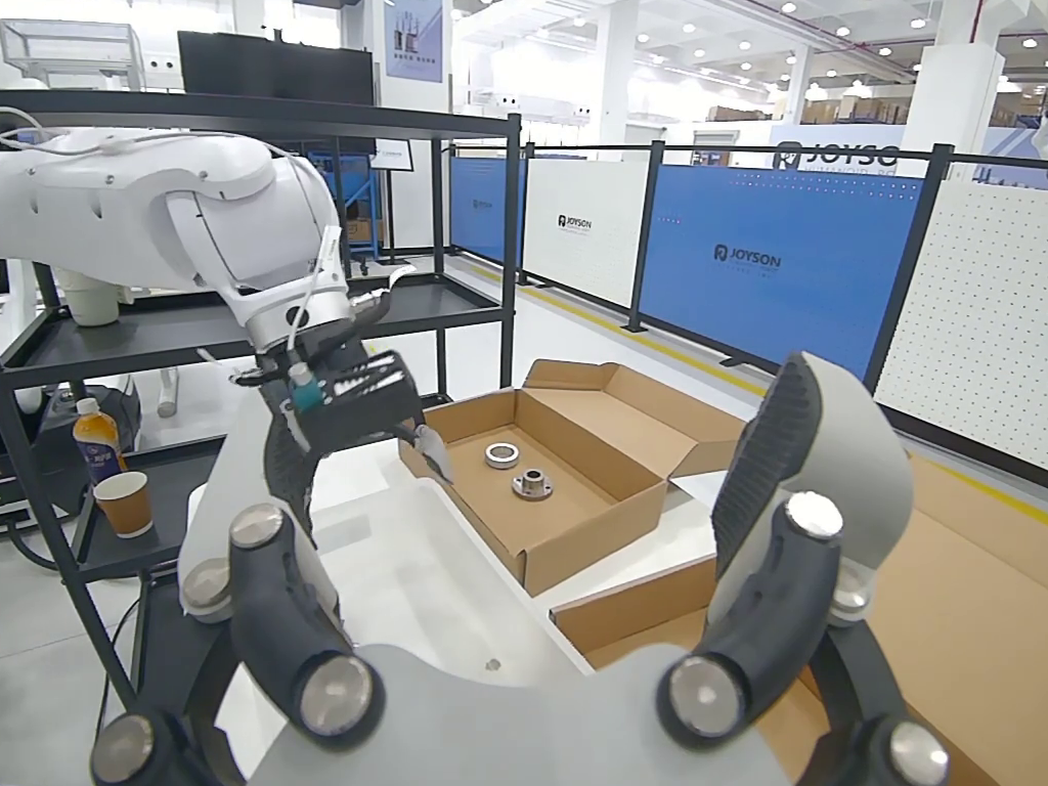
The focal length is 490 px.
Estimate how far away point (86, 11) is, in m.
4.256
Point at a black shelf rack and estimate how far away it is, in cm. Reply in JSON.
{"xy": [169, 328], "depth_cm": 80.8}
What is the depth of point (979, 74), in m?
2.800
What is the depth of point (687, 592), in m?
0.455
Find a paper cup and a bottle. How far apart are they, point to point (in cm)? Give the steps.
Paper cup: at (123, 496), depth ≈ 72.4 cm
Bottle: at (95, 433), depth ≈ 80.1 cm
Gap in the image plane ≈ 14.1 cm
Depth gap = 80.1 - 72.4 = 7.7 cm
Distance = sqrt(gap in the image plane^2 + depth gap^2) = sqrt(14.1^2 + 7.7^2) = 16.1 cm
